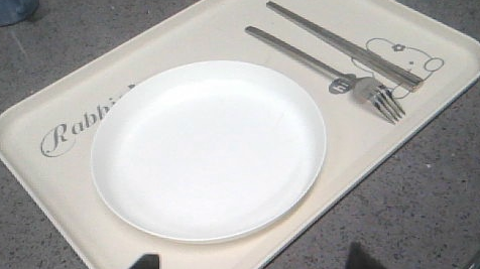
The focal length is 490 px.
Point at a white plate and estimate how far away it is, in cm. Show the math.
Location: (210, 150)
Edge pixels: (92, 151), (325, 151)
Size in pixels = 325 - 92 = 233 px
Real size ≈ 18.2 cm
Distance = focal length * real size / size in pixels = 490 * 18.2 / 233 = 38.3 cm
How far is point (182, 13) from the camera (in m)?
0.504
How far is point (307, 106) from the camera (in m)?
0.411
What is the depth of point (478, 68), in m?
0.437
